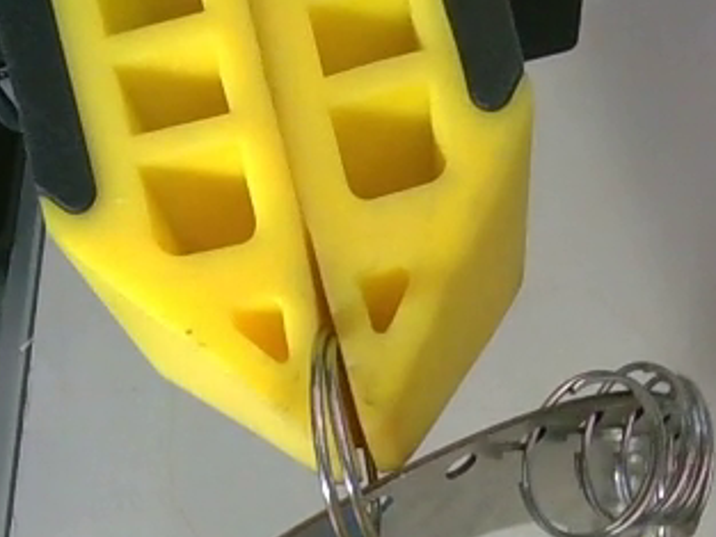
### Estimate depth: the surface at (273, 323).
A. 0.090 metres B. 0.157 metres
A.

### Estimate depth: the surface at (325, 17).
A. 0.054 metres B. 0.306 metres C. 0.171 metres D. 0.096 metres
D.

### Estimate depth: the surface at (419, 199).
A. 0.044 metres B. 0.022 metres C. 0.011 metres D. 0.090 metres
D.

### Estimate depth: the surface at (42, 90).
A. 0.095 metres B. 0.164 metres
A.

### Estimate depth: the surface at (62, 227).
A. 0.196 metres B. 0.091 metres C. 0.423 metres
B.

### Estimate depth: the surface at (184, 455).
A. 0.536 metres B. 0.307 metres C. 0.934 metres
B.

